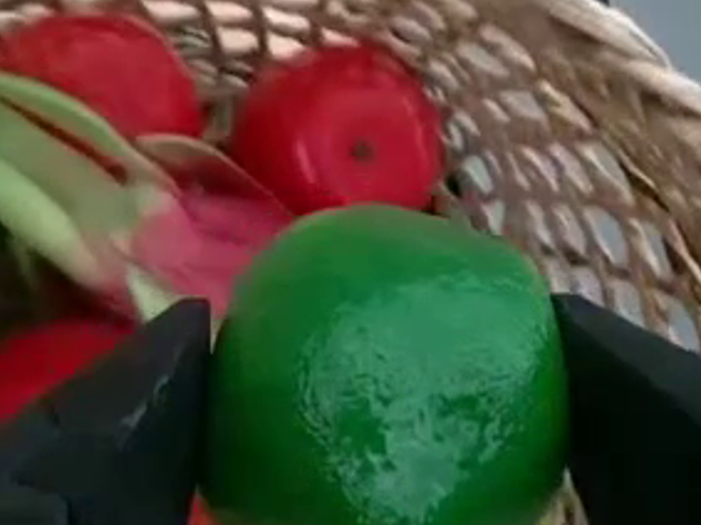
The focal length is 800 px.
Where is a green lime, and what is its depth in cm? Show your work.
Pixel: (385, 390)
Opposite edges: (210, 403), (564, 438)
Size in the image = sqrt((564 - 210)**2 + (438 - 403)**2) = 356 px
True size ~ 3.9 cm
Distance = focal length * true size / size in the image = 800 * 3.9 / 356 = 8.8 cm
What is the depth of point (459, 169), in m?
0.354
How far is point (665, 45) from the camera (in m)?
1.756
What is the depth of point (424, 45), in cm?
29.8
